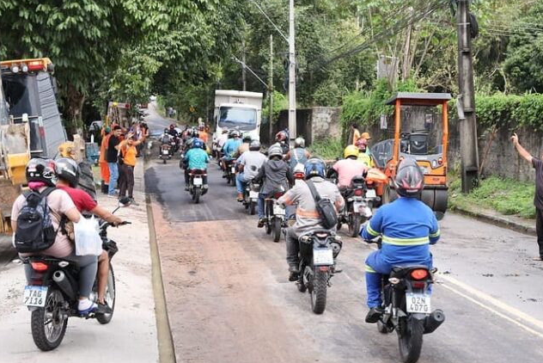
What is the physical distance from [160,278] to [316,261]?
129 inches

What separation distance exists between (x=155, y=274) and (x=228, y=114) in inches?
993

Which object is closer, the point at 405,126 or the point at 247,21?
the point at 405,126

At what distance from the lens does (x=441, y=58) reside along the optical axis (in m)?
39.7

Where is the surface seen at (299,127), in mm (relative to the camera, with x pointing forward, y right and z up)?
(44931, 1662, 3195)

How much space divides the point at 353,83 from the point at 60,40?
34.7m

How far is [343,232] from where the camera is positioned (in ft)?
47.2

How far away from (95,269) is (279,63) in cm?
4151

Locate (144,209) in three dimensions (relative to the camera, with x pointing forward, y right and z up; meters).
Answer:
(18.08, -3.04, -0.67)

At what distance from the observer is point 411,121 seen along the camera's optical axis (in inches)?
998

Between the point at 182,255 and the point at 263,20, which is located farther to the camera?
the point at 263,20

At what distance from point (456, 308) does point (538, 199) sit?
3.83 m

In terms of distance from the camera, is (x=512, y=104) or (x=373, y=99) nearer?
(x=512, y=104)

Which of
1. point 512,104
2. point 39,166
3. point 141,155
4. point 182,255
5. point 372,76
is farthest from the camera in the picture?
point 372,76

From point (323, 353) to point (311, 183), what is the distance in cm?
261

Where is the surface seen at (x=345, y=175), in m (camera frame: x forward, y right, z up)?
(13.91, 1.37, 0.12)

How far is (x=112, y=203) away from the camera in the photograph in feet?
58.8

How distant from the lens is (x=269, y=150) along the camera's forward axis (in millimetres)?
14505

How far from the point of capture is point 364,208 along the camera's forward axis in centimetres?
1308

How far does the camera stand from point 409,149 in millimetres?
17534

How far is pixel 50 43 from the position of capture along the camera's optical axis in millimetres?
17109

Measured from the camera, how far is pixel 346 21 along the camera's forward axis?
154ft

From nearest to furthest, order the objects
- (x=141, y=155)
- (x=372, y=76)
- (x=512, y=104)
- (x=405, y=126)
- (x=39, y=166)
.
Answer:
1. (x=39, y=166)
2. (x=512, y=104)
3. (x=405, y=126)
4. (x=141, y=155)
5. (x=372, y=76)
